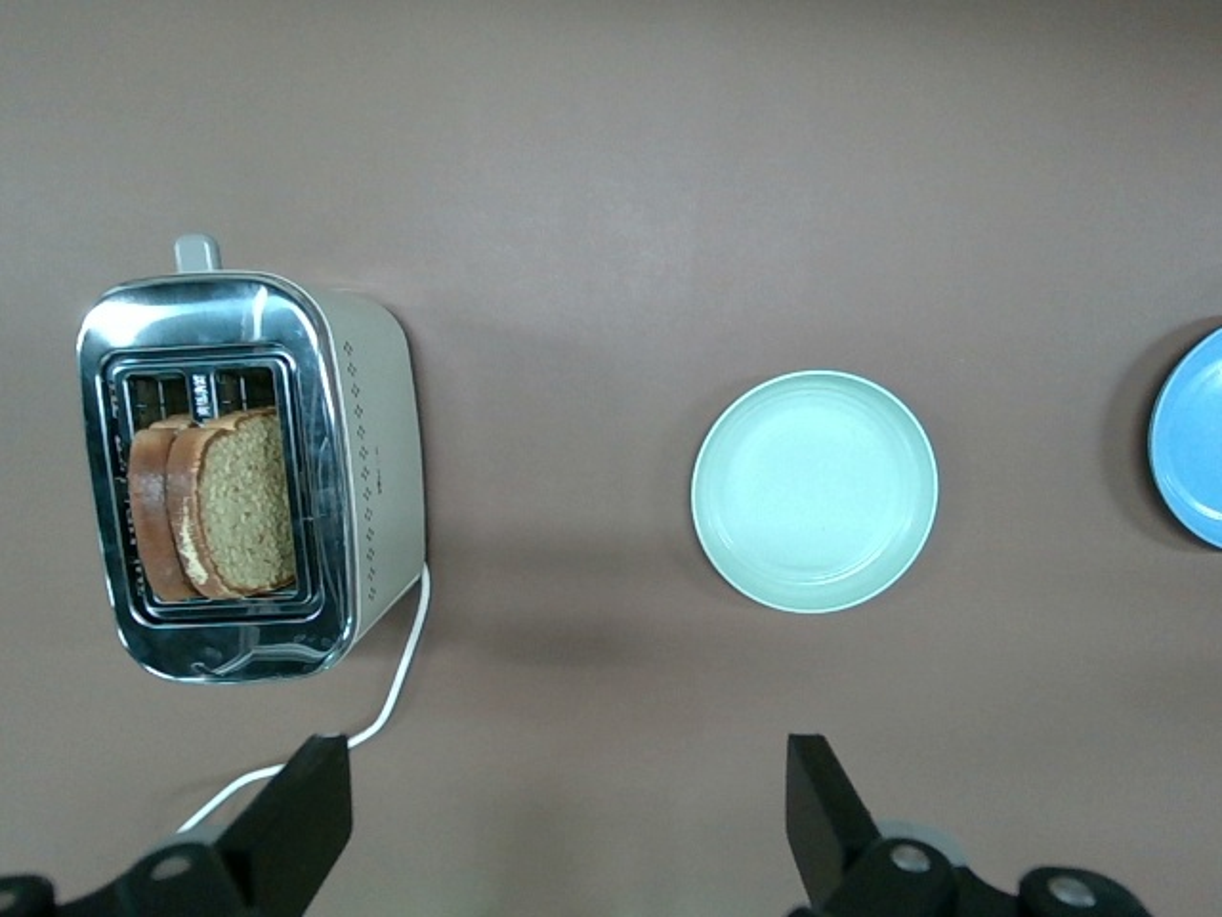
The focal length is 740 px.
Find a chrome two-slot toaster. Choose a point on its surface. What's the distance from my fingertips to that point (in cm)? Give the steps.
Where the fingertips would meet: at (570, 746), depth ≈ 16.4 cm
Chrome two-slot toaster: at (201, 344), depth ≈ 42.4 cm
Forward = object depth − fingertip depth = 42.4 − 16.4 = 26.0 cm
Right of the fingertips ≈ -22.9 cm
Down from the fingertips ≈ -13.3 cm
Distance = √(forward² + right² + down²) = √(26.0² + (-22.9)² + (-13.3)²) = 37.1 cm
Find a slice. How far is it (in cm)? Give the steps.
Location: (226, 486)
Edges: (219, 419), (239, 596)
Size in the image = √((239 − 219)² + (596 − 419)²) = 178 px
Real size ≈ 10.1 cm
Distance = focal length × real size ÷ size in the image = 740 × 10.1 ÷ 178 = 42.0 cm
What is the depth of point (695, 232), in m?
0.591
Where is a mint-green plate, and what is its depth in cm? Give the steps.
Location: (816, 469)
Edges: (692, 491), (936, 491)
Size in the image = 936 − 692 = 244 px
Real size ≈ 19.9 cm
Distance = focal length × real size ÷ size in the image = 740 × 19.9 ÷ 244 = 60.4 cm
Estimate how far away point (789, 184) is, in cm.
58.5
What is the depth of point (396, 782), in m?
0.658
